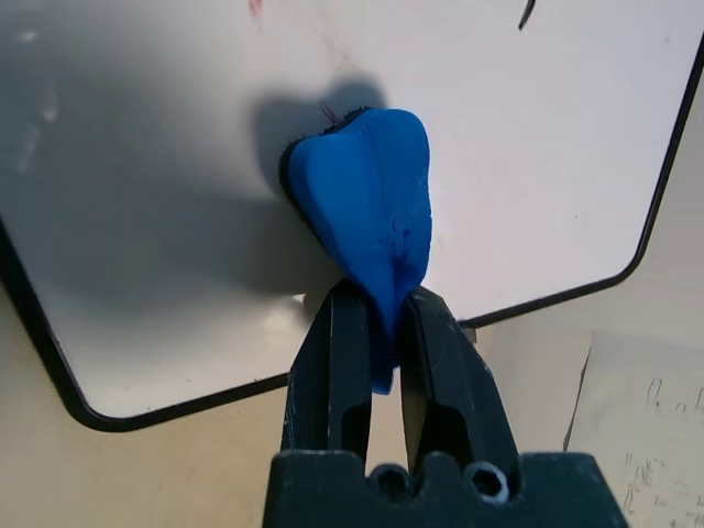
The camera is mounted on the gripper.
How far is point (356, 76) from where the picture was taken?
10.6cm
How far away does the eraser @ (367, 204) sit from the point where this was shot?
10.2cm
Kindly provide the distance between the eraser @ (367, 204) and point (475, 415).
5.1cm
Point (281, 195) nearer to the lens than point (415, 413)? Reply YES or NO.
NO
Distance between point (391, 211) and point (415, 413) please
4.7cm
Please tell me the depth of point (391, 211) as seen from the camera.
10.6cm
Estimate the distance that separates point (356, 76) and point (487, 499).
9.3cm
